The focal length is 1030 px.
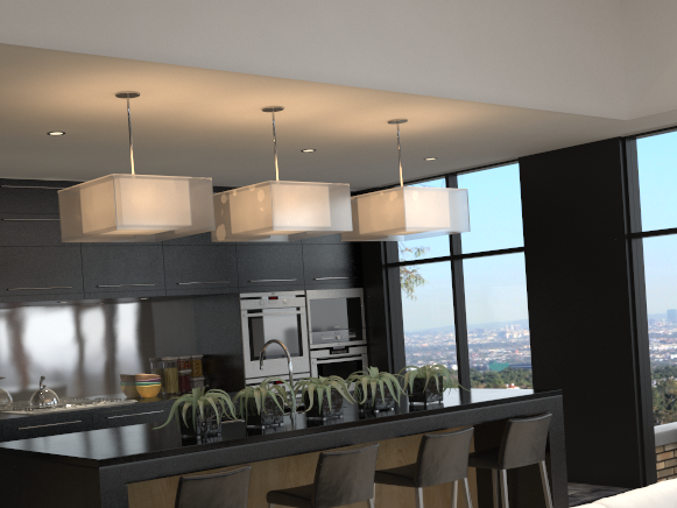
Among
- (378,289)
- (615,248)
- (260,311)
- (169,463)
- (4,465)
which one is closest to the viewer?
(169,463)

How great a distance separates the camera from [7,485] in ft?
15.6

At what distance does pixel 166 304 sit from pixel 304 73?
165 inches

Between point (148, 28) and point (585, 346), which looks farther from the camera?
point (585, 346)

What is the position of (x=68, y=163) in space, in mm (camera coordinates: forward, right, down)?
(6860, -1811, -604)

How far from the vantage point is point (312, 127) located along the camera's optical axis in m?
6.27

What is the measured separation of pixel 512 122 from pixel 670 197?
1452 millimetres

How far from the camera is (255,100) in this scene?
17.7 ft

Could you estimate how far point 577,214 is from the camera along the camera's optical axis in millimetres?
7779

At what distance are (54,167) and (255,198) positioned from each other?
7.38 ft

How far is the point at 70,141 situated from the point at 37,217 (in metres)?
1.44

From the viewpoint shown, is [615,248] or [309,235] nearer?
[309,235]

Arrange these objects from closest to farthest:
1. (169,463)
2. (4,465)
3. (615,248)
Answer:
(169,463)
(4,465)
(615,248)

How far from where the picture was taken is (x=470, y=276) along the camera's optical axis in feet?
28.4

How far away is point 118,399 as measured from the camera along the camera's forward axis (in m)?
7.88

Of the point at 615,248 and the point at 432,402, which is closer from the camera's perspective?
the point at 432,402

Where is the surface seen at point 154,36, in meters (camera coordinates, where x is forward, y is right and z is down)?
(4.49, -0.80, -0.94)

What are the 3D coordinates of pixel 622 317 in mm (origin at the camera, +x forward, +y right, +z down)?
(7490, 2026, 462)

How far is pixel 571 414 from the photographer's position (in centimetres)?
781

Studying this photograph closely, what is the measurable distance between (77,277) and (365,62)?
321 cm

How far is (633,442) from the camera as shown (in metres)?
7.42

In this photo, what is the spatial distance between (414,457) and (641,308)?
2.34 meters

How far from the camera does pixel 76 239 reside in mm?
5050
